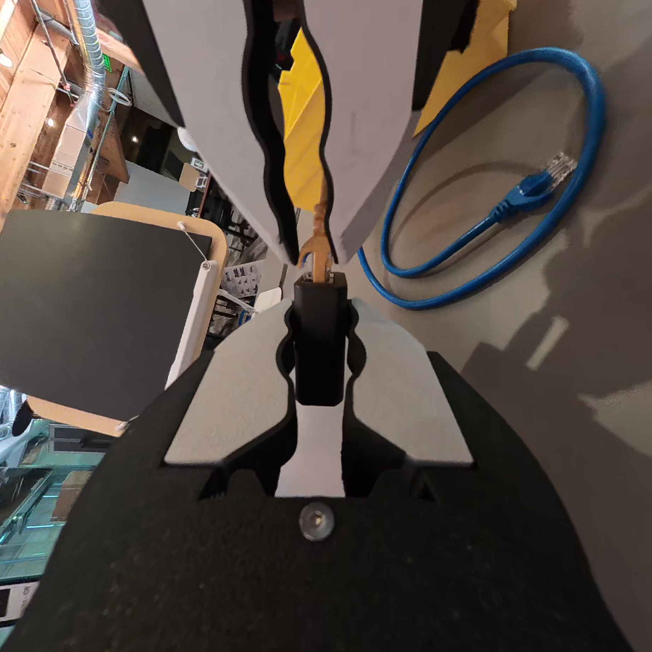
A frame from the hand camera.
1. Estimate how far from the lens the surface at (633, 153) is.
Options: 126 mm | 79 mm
126 mm
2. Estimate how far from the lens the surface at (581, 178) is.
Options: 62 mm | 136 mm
136 mm
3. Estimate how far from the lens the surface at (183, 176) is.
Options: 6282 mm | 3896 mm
3896 mm
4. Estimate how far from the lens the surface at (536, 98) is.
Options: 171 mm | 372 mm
171 mm
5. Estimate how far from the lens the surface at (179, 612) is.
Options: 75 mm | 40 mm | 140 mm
40 mm
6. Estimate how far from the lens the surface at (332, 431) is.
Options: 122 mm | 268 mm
268 mm
